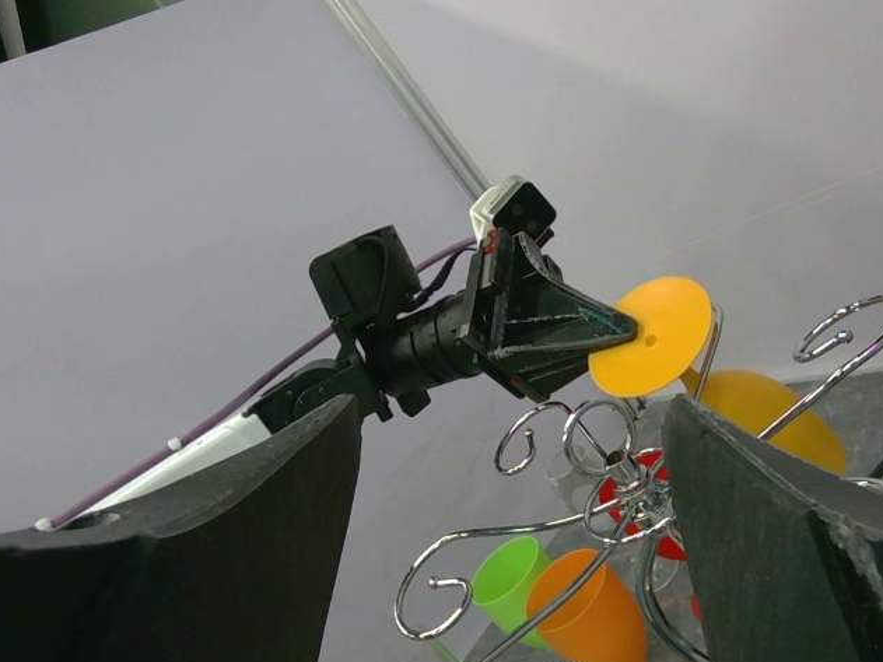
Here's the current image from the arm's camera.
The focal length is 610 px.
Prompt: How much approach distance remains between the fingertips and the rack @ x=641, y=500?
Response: 3 cm in the pointing direction.

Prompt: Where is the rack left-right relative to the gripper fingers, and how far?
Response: Maybe 6 cm to the right.

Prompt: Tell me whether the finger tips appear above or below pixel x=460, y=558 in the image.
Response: The finger tips appear above pixel x=460, y=558 in the image.

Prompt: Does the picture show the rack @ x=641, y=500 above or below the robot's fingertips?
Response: The rack @ x=641, y=500 appears below the robot's fingertips in the picture.

